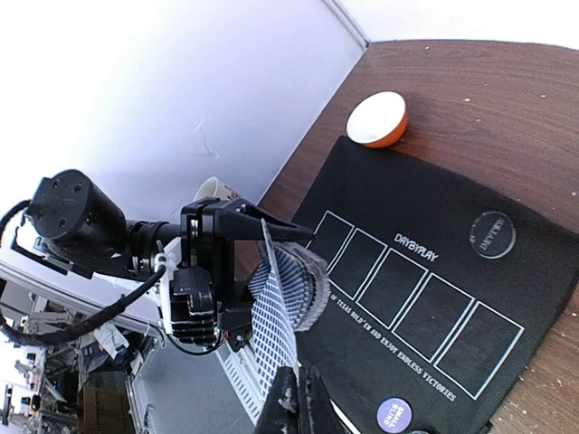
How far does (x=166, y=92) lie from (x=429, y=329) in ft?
2.167

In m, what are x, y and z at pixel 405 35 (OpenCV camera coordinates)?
(0.276, -0.442, 0.636)

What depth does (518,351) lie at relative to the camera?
0.804 ft

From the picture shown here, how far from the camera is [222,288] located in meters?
0.261

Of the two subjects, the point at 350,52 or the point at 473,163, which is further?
the point at 350,52

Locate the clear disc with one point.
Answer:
[493, 233]

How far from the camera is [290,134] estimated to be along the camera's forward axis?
787 mm

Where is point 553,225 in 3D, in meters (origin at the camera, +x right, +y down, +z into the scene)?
(0.311, 0.013, 0.277)

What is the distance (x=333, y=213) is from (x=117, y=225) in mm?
392

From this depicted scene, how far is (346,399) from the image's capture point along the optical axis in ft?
1.210

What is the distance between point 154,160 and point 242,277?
331 millimetres

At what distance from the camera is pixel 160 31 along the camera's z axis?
20.98 inches

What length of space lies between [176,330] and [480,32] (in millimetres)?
697

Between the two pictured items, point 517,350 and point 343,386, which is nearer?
point 517,350

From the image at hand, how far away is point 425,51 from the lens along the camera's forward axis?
0.571m

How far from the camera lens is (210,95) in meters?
0.650

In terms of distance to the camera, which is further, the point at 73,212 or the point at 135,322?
the point at 135,322

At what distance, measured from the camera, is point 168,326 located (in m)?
0.149
